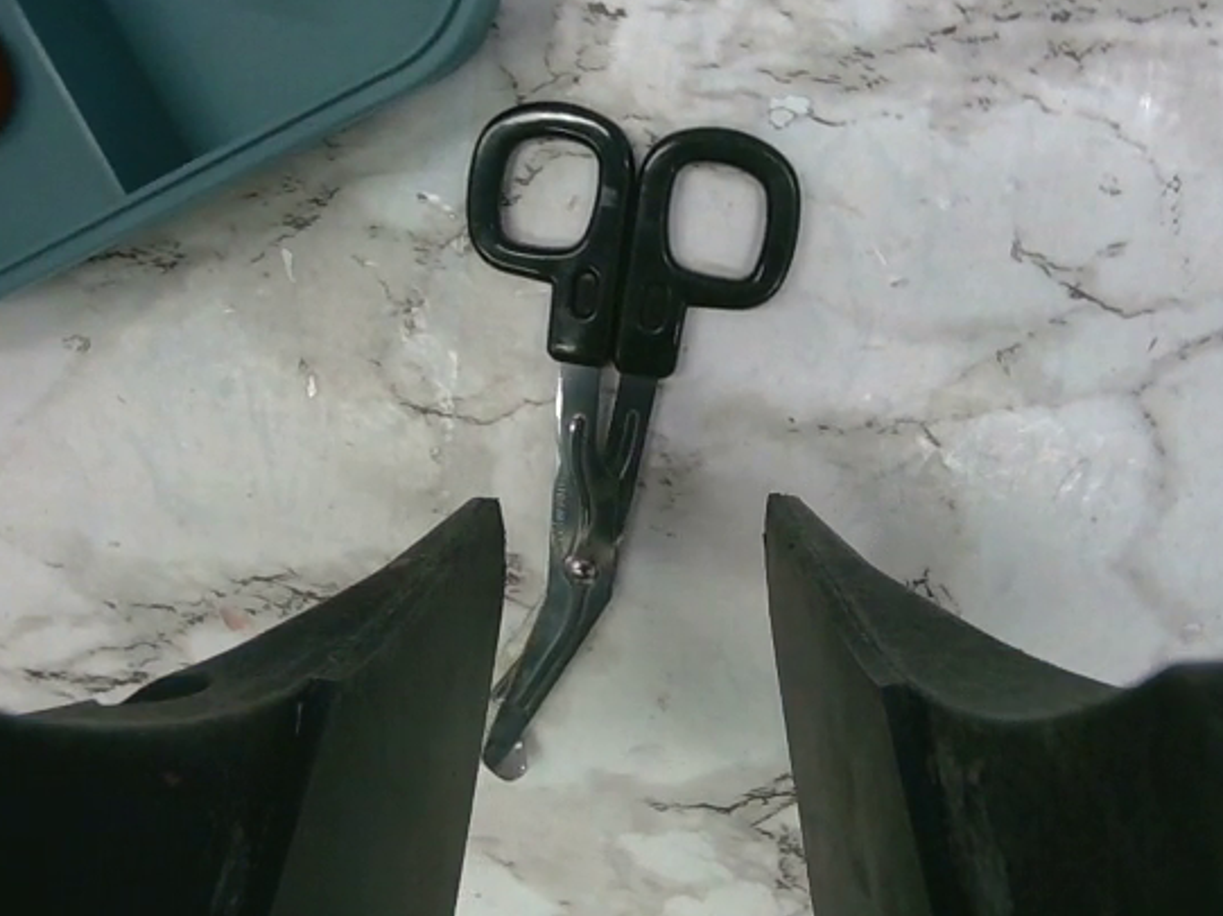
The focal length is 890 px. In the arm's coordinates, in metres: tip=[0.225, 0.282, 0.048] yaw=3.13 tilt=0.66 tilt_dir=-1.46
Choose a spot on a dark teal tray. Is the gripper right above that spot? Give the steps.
Dark teal tray: at (161, 87)
Where the gripper would land: (655, 462)
Error right in the picture ≈ -0.093 m
Error up in the picture ≈ 0.075 m
Picture right, in the arm's axes = (cos(yaw), sin(yaw)) = (cos(3.13), sin(3.13)) = (-1.000, 0.012)
Picture up, in the arm's axes = (-sin(yaw), cos(yaw)) = (-0.012, -1.000)
Move = error right × picture right + error up × picture up = -0.093 × (-1.000, 0.012) + 0.075 × (-0.012, -1.000) = (0.092, -0.076) m
Goal = tip + move = (0.225, 0.282) + (0.092, -0.076) = (0.317, 0.206) m
Distance to move = √(0.092² + (-0.076)²) = 0.119 m
Lined up (within 0.02 m)? 0.119 ≥ 0.02, so no
